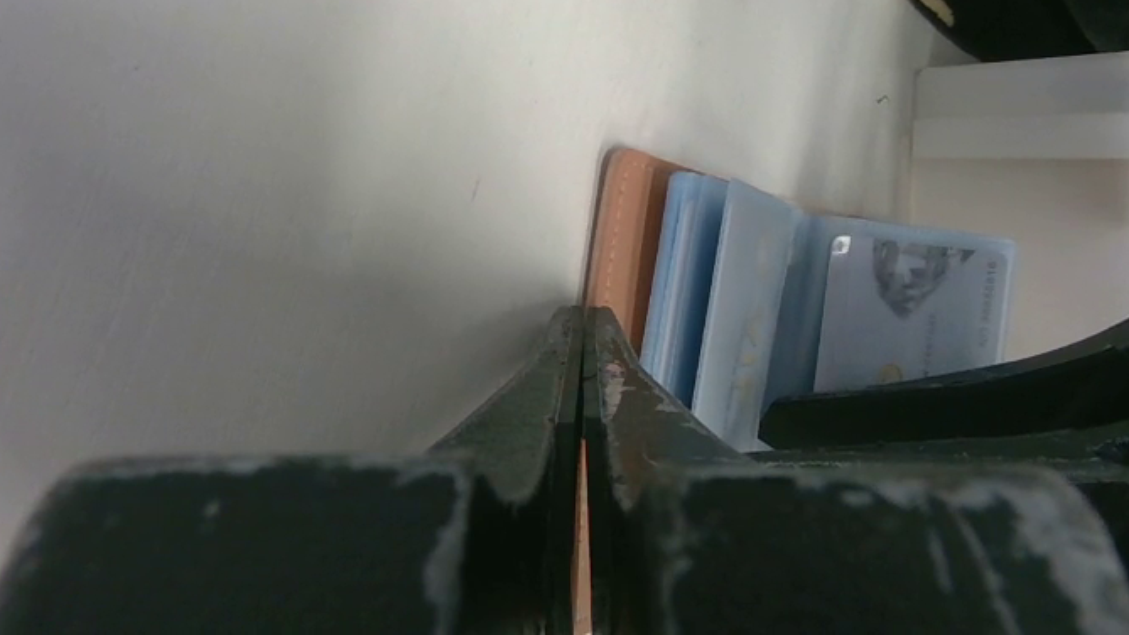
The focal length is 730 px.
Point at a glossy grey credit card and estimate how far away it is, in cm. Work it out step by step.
Position in the image: (917, 296)
Endpoints: (824, 308), (1004, 326)
Size in the image = sqrt((1004 - 824)^2 + (326 - 308)^2) = 181 px
Actual size: about 5.3 cm
Distance from the camera = focal length * actual size / size in the image = 730 * 5.3 / 181 = 21.4 cm
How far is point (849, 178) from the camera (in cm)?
23.9
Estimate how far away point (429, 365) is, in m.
0.129
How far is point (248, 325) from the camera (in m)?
0.106
